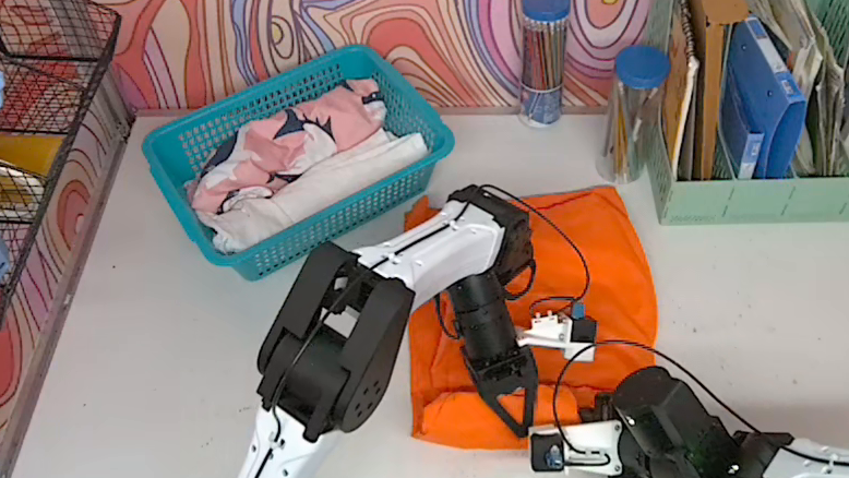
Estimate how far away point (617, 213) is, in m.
1.06
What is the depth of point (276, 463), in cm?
62.6
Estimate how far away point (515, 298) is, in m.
0.89
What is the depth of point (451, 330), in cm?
86.0
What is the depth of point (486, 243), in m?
0.75
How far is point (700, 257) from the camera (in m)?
1.04
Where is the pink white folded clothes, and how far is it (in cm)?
(342, 136), 113.9 cm
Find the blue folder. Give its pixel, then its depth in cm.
(763, 94), 97.5 cm
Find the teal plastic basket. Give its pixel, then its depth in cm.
(286, 168), 111.0 cm
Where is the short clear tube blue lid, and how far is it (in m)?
(640, 154), 1.120 m
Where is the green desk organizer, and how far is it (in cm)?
(792, 110), 93.5 cm
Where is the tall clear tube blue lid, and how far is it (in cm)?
(543, 10), 109.3 cm
